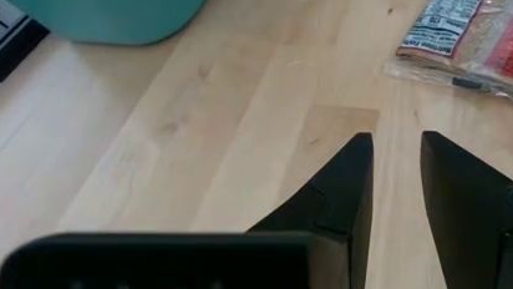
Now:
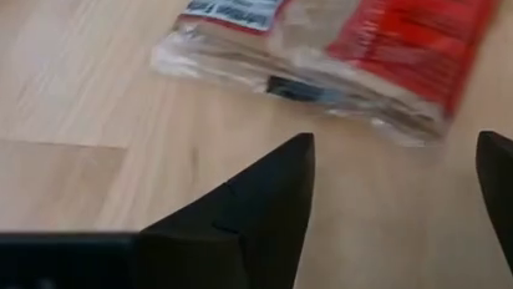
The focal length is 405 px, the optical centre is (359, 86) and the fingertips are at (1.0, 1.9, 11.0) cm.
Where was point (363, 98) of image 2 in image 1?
[502, 88]
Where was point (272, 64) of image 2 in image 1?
[453, 71]
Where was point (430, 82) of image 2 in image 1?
out of view
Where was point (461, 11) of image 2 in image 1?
out of view
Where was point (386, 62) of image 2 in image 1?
out of view
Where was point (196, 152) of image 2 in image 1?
[416, 112]
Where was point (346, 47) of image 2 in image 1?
[493, 64]
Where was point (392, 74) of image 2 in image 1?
out of view
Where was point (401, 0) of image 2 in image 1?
out of view
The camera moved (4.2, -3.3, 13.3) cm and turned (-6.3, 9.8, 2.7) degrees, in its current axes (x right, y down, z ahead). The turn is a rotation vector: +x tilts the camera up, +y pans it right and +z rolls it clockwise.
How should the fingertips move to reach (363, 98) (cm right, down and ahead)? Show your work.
Same point in image 1: (502, 88)
Lens distortion: small
Without the rotation = (502, 88) rotated by (6.3, -9.8, -2.7) degrees = (427, 39)
Shift in x = 427 − 363 = 64 px
Pixels from centre = 427 − 359 = 68 px
Depth = (focal length × move right − pixels from centre × move ahead) / shift = (405 × 4.2 − 68 × 13.3) / 64 = (1701 − 904.4) / 64 = 796.6 / 64 = 12.4 cm
Right of the camera = (x − centre x) × depth / focal length = (363 − 359) × 12.4 / 405 = 0.1 cm
Down from the camera = (y − centre y) × depth / focal length = (98 − 86) × 12.4 / 405 = 0.4 cm
From the fingertips = (right, down, depth) − fingertips = (0.1, 0.4, 12.4) − (1.0, 1.9, 11.0) = (-0.9, -1.5, 1.4) cm
If I closed now, would that point be between the fingertips? no
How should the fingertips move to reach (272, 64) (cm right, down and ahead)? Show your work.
Same point in image 1: (453, 71)
Lens distortion: small
Without the rotation = (453, 71) rotated by (6.3, -9.8, -2.7) degrees = (381, 24)
Shift in x = 381 − 272 = 109 px
Pixels from centre = 381 − 359 = 22 px
Depth = (focal length × move right − pixels from centre × move ahead) / shift = (405 × 4.2 − 22 × 13.3) / 109 = (1701 − 292.6) / 109 = 1408.4 / 109 = 12.9 cm
Right of the camera = (x − centre x) × depth / focal length = (272 − 359) × 12.9 / 405 = -2.8 cm
Down from the camera = (y − centre y) × depth / focal length = (64 − 86) × 12.9 / 405 = -0.7 cm
From the fingertips = (right, down, depth) − fingertips = (-2.8, -0.7, 12.9) − (1.0, 1.9, 11.0) = (-3.8, -2.6, 1.9) cm
If I closed now, would that point be between the fingertips? no
